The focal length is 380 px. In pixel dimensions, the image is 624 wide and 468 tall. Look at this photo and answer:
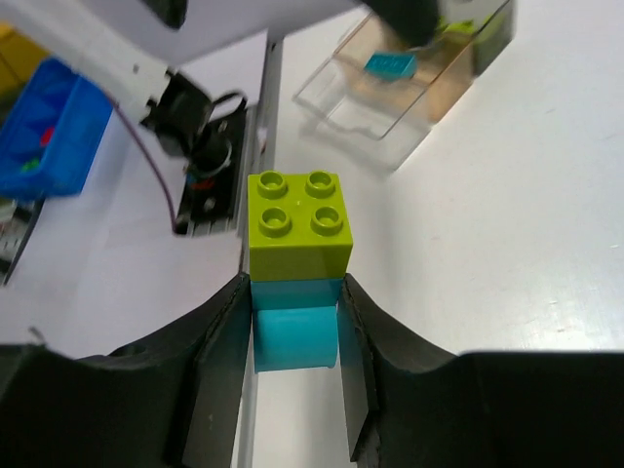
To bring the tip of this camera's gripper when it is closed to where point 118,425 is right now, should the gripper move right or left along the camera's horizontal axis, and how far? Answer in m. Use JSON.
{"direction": "left", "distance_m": 0.020}

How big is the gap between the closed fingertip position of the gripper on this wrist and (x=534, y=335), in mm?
273

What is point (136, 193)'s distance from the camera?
655mm

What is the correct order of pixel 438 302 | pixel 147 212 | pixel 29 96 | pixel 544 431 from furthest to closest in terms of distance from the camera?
pixel 29 96, pixel 147 212, pixel 438 302, pixel 544 431

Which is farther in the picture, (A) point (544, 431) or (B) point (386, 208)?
(B) point (386, 208)

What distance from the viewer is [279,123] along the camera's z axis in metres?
0.588

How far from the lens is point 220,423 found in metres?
0.094

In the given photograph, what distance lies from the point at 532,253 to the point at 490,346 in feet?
0.318

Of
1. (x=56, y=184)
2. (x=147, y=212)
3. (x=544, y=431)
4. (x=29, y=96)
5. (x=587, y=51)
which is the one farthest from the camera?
(x=29, y=96)

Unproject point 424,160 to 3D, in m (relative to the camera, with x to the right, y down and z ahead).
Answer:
(0.133, -0.094, 0.451)

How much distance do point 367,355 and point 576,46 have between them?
52.6cm

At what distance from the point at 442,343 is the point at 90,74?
1.536ft

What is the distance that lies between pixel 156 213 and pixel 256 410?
0.360 metres

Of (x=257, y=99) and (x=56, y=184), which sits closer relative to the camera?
(x=257, y=99)

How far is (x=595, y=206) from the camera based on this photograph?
35.3 centimetres

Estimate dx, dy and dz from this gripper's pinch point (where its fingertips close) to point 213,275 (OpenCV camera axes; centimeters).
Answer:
(-12.4, 3.0, 35.3)

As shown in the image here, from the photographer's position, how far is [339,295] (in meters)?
0.131

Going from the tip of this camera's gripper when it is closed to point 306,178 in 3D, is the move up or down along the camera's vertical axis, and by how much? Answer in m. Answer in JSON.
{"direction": "up", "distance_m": 0.037}

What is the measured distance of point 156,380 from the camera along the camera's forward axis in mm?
55

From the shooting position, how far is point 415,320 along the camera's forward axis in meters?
0.373

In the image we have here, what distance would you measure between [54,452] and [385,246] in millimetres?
398

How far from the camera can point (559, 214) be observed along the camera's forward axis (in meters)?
0.363

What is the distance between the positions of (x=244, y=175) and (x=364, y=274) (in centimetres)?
25.0

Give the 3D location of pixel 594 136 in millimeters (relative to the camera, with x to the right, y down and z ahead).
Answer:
(286, -105, 383)

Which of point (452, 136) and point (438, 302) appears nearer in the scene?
point (438, 302)

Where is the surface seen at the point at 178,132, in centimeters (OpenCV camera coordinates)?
(-16.6, -13.4, 47.3)

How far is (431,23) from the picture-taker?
0.459 feet
